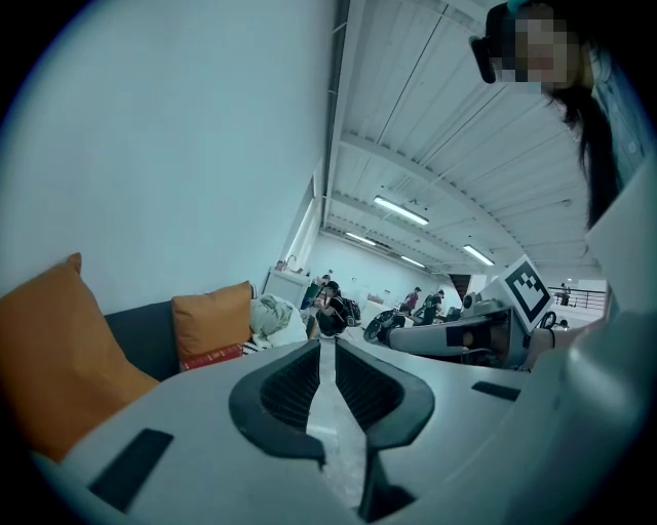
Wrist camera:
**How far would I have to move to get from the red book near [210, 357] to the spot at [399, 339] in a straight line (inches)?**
25.0 inches

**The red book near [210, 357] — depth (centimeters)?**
42.9 centimeters

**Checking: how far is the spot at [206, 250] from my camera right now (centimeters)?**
62.1 centimeters

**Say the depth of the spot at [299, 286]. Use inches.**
68.1 inches

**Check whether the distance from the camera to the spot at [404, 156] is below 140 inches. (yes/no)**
yes

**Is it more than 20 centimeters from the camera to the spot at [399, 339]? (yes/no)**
no

